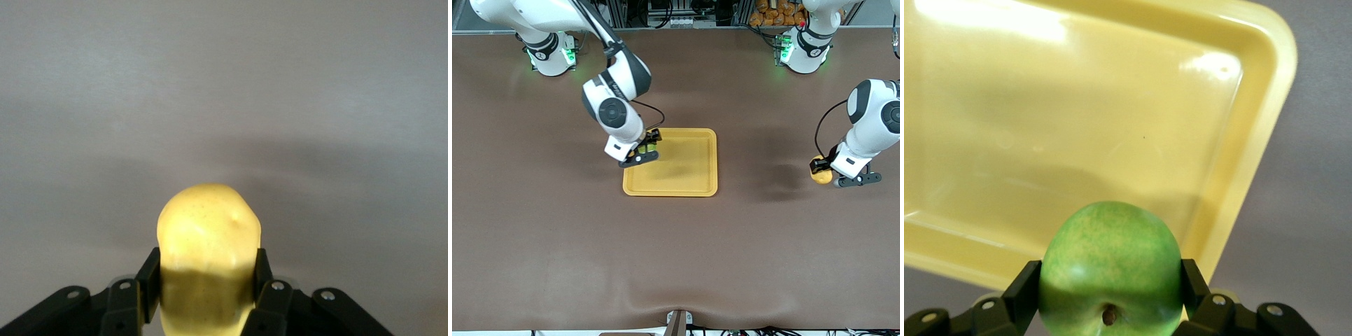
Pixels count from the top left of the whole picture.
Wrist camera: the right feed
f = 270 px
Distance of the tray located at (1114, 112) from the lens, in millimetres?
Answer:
211 mm
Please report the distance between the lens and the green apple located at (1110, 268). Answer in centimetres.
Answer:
12.7 cm
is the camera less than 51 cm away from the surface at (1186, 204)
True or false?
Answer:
True
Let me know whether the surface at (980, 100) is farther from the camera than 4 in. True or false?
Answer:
True
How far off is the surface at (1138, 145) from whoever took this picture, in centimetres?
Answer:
21.7 cm
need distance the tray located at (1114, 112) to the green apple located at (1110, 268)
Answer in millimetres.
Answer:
124 mm
